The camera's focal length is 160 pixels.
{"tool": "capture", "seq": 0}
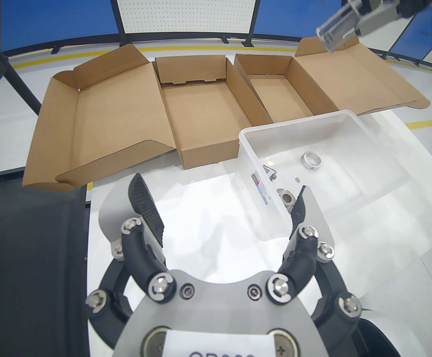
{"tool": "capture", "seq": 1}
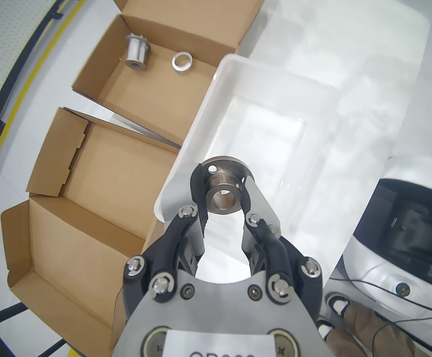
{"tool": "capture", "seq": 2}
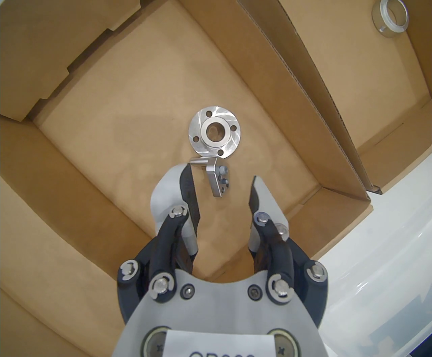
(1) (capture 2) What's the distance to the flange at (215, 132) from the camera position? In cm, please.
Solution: ~17.3 cm.
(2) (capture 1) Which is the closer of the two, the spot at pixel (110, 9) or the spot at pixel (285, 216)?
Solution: The spot at pixel (285, 216).
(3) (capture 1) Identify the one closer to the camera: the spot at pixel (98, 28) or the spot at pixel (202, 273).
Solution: The spot at pixel (202, 273).
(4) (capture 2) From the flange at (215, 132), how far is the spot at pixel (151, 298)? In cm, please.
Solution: ~15.1 cm.
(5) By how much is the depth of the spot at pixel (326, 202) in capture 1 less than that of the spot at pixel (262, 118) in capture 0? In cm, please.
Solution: 7.3 cm.
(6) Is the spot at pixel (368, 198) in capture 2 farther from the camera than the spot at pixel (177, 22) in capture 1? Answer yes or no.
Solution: No.
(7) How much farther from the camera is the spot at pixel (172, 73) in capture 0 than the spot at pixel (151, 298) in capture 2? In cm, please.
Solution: 38.6 cm.
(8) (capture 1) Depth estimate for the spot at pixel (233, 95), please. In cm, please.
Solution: ~33.9 cm.
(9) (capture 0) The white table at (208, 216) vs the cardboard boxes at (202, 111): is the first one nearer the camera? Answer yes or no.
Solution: Yes.
